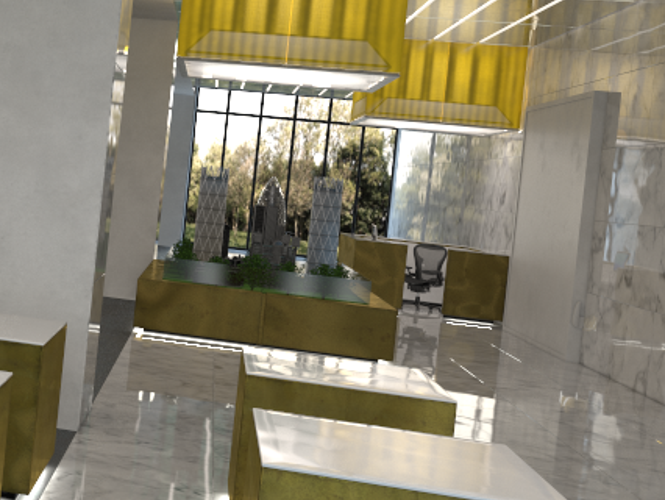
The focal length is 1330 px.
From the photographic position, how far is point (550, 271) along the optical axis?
89.0 ft

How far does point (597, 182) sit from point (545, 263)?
2646mm

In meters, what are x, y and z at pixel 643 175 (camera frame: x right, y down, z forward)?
(4.34, -1.15, 22.89)

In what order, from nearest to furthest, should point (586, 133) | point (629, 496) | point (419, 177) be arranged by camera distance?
point (629, 496) → point (586, 133) → point (419, 177)

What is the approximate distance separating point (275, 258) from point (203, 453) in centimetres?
1057

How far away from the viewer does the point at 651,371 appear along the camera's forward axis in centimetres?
2169

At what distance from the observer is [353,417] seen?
9.33 metres

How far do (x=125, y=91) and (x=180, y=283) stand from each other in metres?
6.51

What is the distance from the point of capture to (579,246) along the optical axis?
25.3m

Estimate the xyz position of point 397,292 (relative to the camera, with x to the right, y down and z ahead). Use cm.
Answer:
(125, 91, 3112)

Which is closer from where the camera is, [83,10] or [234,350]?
[83,10]

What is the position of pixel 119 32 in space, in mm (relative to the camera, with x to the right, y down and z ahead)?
(-1801, -1956, 12182)

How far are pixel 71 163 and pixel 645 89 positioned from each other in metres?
13.0

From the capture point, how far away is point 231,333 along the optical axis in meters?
20.6

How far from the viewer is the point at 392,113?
3113cm

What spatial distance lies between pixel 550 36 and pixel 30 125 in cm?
1861

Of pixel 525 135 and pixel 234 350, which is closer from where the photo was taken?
pixel 234 350

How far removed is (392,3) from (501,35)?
9586 millimetres

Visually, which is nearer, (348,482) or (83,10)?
(348,482)

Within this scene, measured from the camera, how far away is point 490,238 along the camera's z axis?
33616 mm

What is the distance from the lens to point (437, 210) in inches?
1628

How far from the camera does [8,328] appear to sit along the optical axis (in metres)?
9.66

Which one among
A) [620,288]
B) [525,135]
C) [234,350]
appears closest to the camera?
[234,350]
